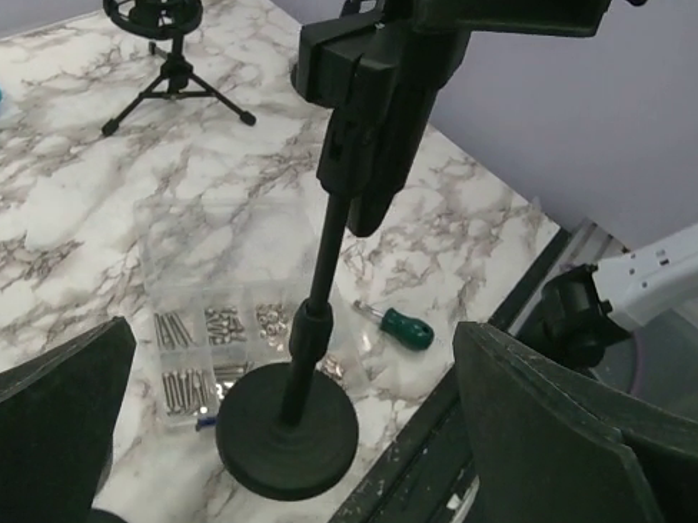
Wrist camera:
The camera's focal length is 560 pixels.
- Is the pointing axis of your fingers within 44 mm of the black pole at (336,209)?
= no
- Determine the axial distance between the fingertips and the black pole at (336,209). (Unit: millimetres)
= 110
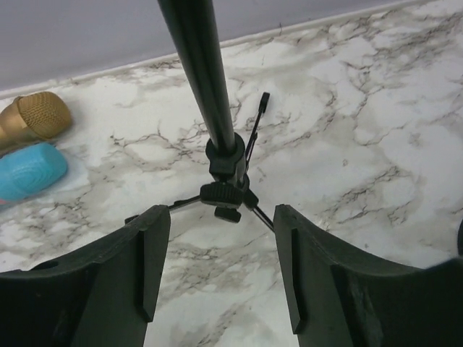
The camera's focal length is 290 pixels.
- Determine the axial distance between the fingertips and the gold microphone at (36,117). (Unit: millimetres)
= 142
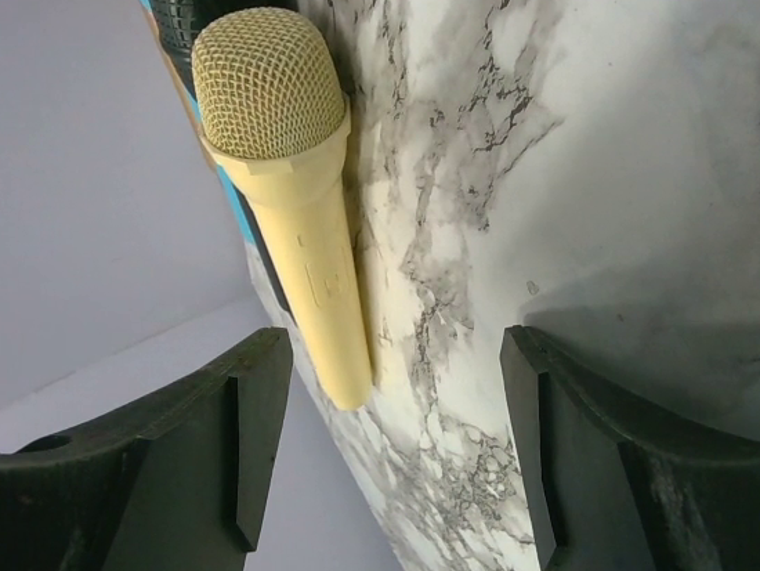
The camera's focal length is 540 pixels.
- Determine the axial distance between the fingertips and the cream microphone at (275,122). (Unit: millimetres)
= 54
